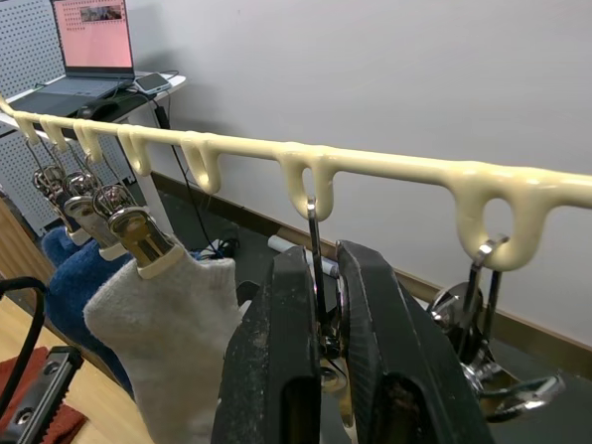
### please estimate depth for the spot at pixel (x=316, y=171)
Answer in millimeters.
Roughly 93 millimeters from the viewpoint.

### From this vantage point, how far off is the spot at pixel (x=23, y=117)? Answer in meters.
About 0.159 meters from the camera.

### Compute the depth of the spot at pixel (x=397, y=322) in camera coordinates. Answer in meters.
The spot at pixel (x=397, y=322) sits about 0.068 meters away.

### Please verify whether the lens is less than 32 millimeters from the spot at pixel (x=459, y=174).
Nope.

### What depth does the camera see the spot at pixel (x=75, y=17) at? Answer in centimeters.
Depth: 109.7 centimeters.

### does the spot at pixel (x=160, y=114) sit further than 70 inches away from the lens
Nope.

